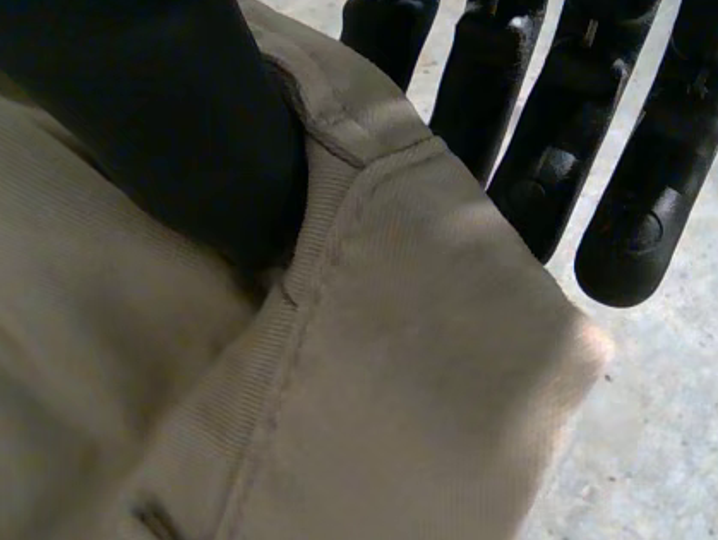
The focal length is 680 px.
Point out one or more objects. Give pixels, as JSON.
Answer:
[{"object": "waistband", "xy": [333, 225]}]

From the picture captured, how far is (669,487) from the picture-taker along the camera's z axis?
566mm

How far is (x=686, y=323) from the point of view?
665 millimetres

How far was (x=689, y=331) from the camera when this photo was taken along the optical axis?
0.659 m

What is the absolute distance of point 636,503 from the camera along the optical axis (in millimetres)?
554
